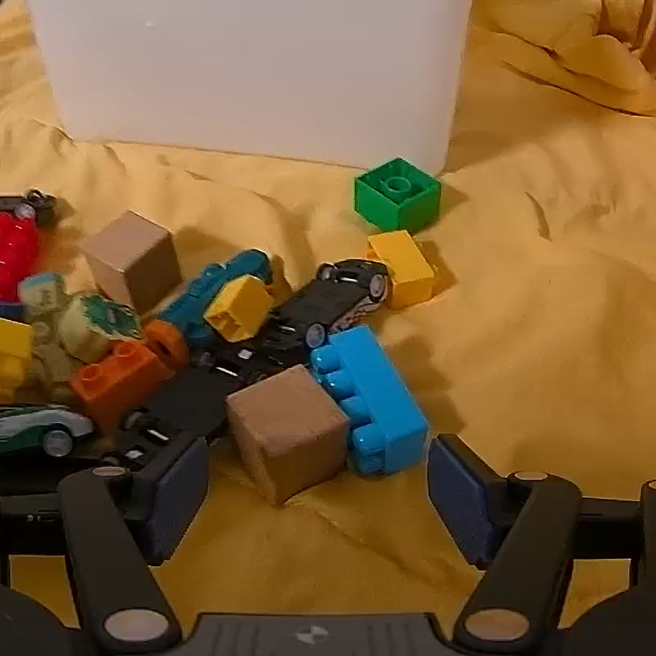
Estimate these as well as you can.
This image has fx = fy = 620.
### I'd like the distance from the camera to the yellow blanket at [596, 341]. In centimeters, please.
24.0 cm

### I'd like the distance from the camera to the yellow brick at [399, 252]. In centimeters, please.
26.8 cm

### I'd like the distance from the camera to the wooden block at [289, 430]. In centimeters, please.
19.0 cm

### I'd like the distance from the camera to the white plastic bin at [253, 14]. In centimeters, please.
27.1 cm

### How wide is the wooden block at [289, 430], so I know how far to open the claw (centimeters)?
3.5 cm

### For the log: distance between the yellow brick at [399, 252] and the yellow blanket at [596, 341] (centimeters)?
9.4 cm

